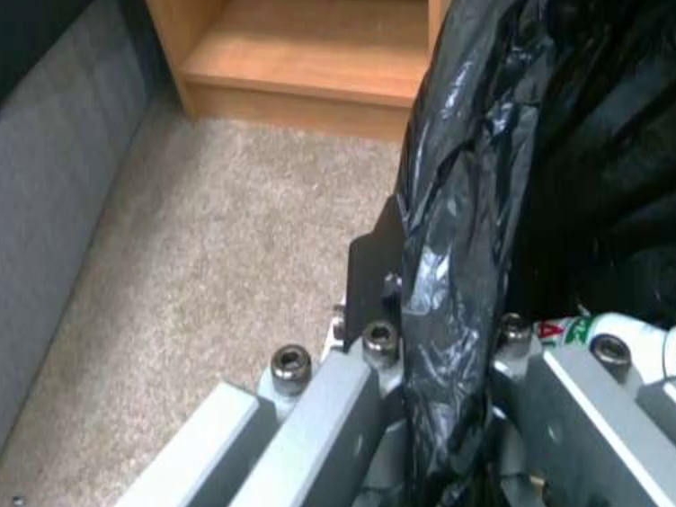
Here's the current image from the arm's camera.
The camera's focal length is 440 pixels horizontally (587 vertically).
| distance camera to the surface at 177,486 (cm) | 7 |
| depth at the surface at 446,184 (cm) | 10 |
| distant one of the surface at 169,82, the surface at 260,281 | surface at 169,82 |
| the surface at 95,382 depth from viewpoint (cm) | 47 |
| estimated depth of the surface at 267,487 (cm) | 7 |
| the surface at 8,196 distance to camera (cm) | 44 |
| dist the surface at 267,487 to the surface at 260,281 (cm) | 45 |
